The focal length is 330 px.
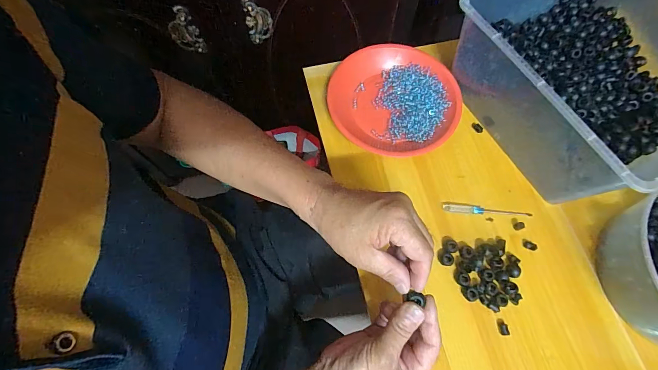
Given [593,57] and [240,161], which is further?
[593,57]

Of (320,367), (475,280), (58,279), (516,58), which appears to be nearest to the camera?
(58,279)

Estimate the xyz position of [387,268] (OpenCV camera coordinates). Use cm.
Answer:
(5.6, 8.0, 31.0)

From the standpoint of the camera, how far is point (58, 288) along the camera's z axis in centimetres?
18.9

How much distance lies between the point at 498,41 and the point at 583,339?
1.250ft

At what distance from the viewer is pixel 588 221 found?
451 millimetres

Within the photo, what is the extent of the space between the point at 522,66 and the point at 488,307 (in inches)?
11.62

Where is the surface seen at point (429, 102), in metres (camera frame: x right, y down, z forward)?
(0.156, -0.126, 0.499)

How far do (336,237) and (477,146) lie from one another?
31.1 cm

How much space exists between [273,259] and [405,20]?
47.3cm

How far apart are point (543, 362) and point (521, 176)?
0.245 meters

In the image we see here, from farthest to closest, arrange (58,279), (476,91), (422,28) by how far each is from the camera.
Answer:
(422,28)
(476,91)
(58,279)

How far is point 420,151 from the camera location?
0.459 metres

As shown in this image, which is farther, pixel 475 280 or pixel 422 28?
pixel 422 28

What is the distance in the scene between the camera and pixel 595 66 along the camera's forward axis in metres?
0.506

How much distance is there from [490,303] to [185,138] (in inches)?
16.14

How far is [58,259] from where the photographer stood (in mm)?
191

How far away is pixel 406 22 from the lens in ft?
1.928

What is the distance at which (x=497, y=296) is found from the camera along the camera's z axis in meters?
0.407

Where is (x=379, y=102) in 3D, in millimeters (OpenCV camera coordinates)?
(80, -129, 513)

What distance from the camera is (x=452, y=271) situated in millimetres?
422

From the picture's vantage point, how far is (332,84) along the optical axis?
519mm

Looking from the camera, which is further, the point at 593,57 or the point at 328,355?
the point at 593,57
